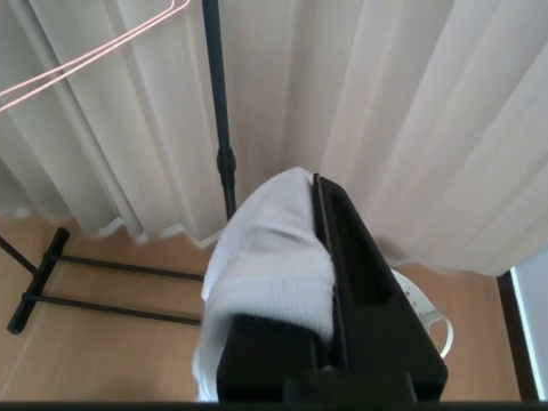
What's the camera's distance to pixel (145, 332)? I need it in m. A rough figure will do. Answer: Around 1.30 m
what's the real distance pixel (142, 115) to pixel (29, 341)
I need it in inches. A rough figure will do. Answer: Around 35 in
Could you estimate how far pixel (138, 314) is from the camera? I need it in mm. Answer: Around 1319 mm
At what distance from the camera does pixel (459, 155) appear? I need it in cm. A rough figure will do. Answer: Around 93 cm
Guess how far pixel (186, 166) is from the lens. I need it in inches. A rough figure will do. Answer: Around 44 in
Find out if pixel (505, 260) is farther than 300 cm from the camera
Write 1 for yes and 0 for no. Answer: 0
